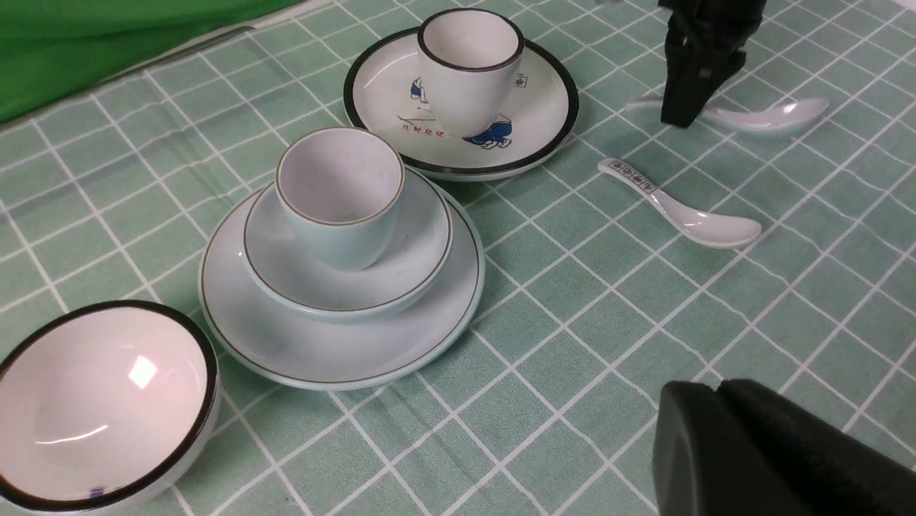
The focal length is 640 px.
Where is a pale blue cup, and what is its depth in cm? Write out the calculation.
Location: (341, 165)
Edge pixels: (325, 262), (349, 127)
Size in pixels = √((349 - 325)² + (262 - 127)²) = 137 px
Physical size ≈ 8.3 cm
Distance from the camera = focal length · physical size / size in pixels = 640 · 8.3 / 137 = 38.8 cm
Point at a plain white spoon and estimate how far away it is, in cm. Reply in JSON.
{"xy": [720, 231], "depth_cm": 45.7}
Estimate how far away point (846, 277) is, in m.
0.459
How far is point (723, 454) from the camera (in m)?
0.091
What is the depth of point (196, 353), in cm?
33.9
